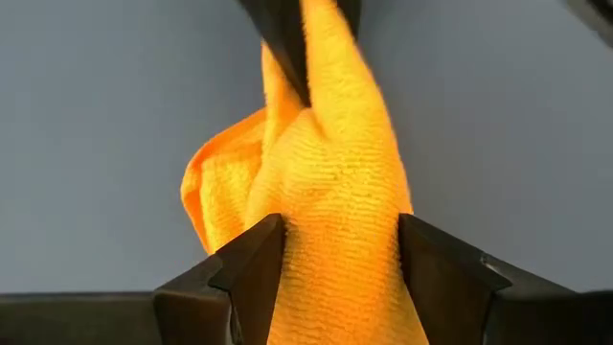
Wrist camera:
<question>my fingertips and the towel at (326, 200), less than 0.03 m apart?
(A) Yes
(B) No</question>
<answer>A</answer>
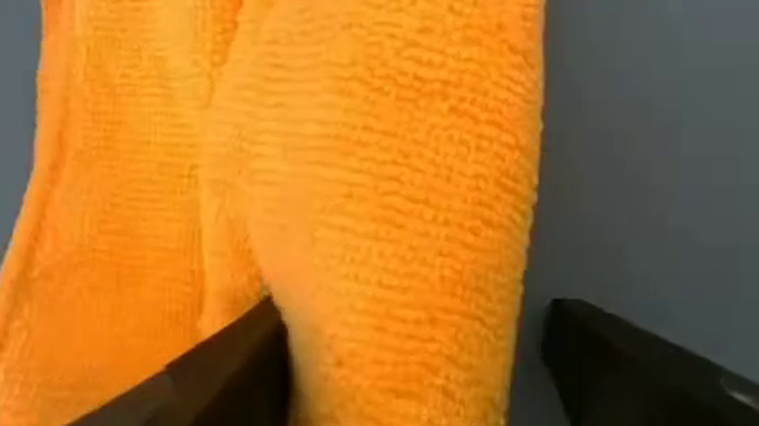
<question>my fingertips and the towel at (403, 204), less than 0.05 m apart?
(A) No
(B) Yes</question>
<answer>B</answer>
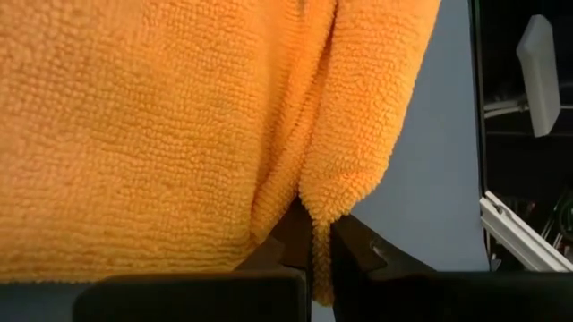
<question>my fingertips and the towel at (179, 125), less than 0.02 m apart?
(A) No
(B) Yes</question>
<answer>A</answer>
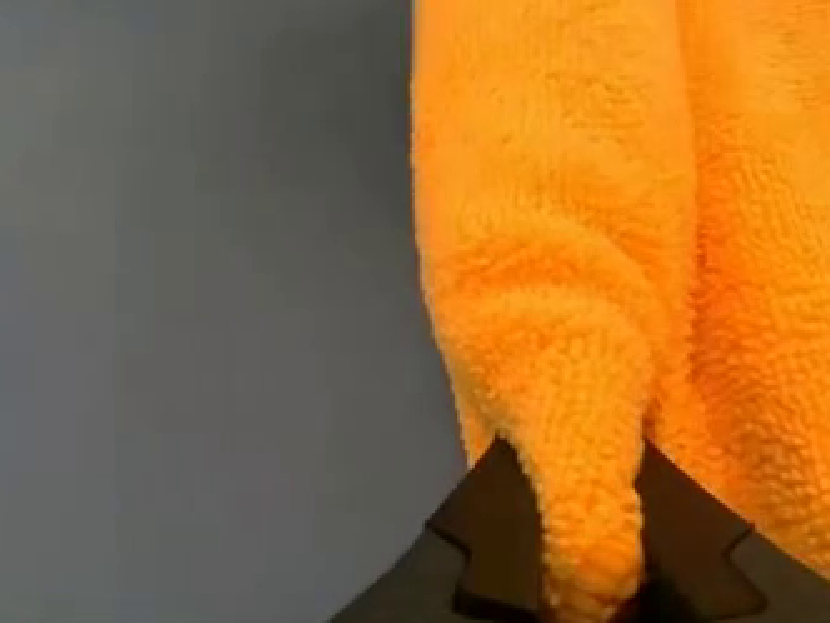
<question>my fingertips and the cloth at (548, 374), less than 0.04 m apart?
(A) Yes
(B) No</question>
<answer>A</answer>
